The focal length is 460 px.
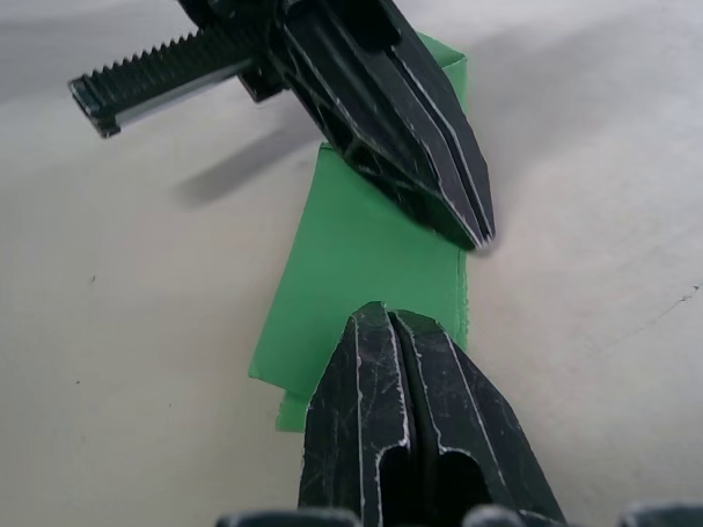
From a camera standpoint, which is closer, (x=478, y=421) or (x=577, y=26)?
(x=478, y=421)

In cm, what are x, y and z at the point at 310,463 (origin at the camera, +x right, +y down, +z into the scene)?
(-0.5, 2.7, 6.0)

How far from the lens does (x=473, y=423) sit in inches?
2.47

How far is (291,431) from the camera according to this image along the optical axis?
94 millimetres

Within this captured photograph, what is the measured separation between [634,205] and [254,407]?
0.106m

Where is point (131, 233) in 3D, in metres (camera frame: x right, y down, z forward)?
(-0.063, -0.009, 0.129)

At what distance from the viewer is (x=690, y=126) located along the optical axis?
0.407 feet

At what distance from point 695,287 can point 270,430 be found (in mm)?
101

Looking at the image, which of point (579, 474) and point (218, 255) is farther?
point (218, 255)

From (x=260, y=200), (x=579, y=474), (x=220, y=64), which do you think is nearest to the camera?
(x=579, y=474)

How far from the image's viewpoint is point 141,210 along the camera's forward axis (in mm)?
133

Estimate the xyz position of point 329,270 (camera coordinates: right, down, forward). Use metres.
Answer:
(-0.006, 0.002, 0.116)

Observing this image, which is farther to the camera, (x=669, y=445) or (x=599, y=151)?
(x=599, y=151)

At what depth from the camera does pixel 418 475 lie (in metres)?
0.060

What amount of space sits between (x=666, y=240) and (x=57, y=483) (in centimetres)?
15.0

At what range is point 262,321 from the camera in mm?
111

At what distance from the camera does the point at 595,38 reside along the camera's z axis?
0.479 feet

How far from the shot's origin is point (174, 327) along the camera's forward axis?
0.112 m

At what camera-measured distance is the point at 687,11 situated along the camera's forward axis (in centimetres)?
14.8

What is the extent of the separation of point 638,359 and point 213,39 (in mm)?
122

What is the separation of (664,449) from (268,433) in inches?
3.12

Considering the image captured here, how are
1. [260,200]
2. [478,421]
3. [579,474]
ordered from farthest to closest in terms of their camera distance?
[260,200], [579,474], [478,421]

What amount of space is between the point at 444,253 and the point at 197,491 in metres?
0.077
